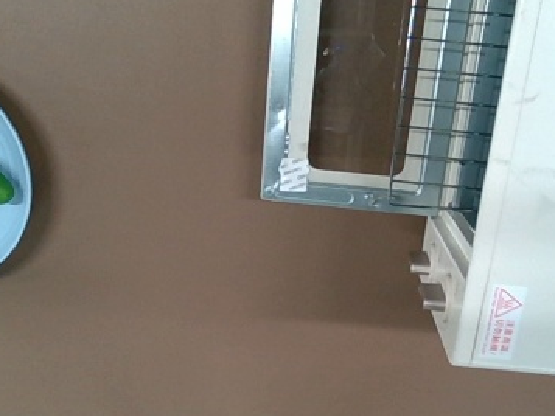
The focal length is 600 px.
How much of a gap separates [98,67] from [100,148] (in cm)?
7.5

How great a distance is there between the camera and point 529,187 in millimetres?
362

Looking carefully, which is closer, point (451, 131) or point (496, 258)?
point (496, 258)

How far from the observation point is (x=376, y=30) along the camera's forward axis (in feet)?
1.789

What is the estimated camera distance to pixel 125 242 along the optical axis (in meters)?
0.615

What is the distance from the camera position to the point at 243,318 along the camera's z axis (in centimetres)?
62.9

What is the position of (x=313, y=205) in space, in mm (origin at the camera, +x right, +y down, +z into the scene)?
(36, -2, 592)

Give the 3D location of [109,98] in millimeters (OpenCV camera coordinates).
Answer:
(-156, -102, 576)

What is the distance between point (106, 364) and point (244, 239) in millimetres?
213

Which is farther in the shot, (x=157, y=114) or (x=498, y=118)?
(x=157, y=114)

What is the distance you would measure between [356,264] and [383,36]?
221 millimetres

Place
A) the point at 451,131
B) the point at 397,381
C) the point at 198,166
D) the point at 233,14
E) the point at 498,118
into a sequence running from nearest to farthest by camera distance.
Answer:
the point at 498,118
the point at 451,131
the point at 233,14
the point at 198,166
the point at 397,381

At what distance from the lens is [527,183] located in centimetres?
36.1

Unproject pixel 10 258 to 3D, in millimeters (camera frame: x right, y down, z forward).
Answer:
(-274, 53, 627)

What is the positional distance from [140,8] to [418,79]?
0.255 m

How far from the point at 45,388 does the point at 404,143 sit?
0.473 meters

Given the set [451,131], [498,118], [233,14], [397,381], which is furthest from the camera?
[397,381]

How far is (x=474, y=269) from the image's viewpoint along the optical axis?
14.94 inches

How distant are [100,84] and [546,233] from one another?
1.353 feet

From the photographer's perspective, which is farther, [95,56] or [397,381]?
[397,381]

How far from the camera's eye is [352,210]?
1.939 feet

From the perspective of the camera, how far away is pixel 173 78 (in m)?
0.568

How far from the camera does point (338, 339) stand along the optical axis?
629mm
